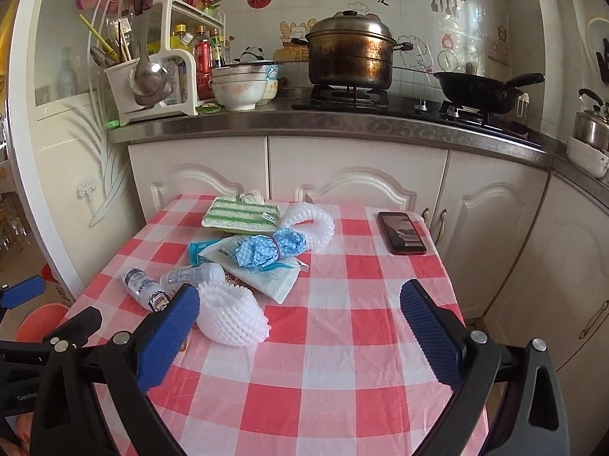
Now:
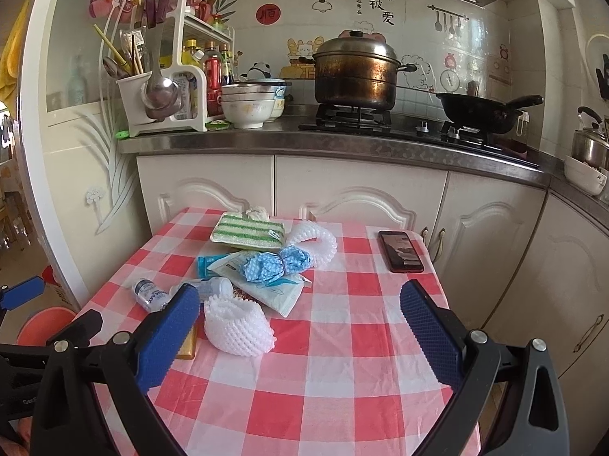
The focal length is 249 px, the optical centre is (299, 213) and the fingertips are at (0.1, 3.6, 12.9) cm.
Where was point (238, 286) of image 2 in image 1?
[230, 272]
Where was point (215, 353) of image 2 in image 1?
[207, 343]
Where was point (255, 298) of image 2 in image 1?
[247, 284]
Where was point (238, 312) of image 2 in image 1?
[228, 299]
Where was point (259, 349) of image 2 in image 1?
[252, 339]
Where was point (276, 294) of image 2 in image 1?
[270, 280]
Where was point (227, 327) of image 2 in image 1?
[216, 315]
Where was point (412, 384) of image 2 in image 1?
[417, 374]
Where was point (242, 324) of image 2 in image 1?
[232, 312]
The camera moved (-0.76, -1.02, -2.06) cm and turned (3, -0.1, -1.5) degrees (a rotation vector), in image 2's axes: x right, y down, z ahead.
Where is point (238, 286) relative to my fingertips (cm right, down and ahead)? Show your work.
Match in image 1: (230, 272)
Lens distortion: small
Corrected for the turn = (230, 272) rotated by (-3, 0.1, 1.5) degrees = (228, 284)
Parallax in x = 228 - 238 = -10 px
Pixels from centre = 228 - 299 = -71 px
Depth = (focal length · move right - pixels from centre · move ahead) / parallax = (249 · (-0.76) - (-71) · (-2.06)) / (-10) = (-189.24 - 146.26) / (-10) = -335.5 / (-10) = 33.5 cm
Right of the camera ≈ -8.7 cm
Down from the camera ≈ 10.3 cm
From the fingertips = (right, down, depth) - fingertips = (-8.7, 10.3, 33.5) - (0.1, 3.6, 12.9) = (-8.8, 6.7, 20.6) cm
Between the fingers? no
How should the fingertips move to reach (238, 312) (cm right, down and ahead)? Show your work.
Match in image 1: (228, 299)
Lens distortion: small
Corrected for the turn = (228, 299) rotated by (-3, 0.1, 1.5) degrees = (225, 312)
Parallax in x = 225 - 238 = -13 px
Pixels from centre = 225 - 299 = -74 px
Depth = (focal length · move right - pixels from centre · move ahead) / parallax = (249 · (-0.76) - (-74) · (-2.06)) / (-13) = (-189.24 - 152.44) / (-13) = -341.68 / (-13) = 26.3 cm
Right of the camera ≈ -7.0 cm
Down from the camera ≈ 11.2 cm
From the fingertips = (right, down, depth) - fingertips = (-7.0, 11.2, 26.3) - (0.1, 3.6, 12.9) = (-7.1, 7.6, 13.4) cm
Between the fingers? no
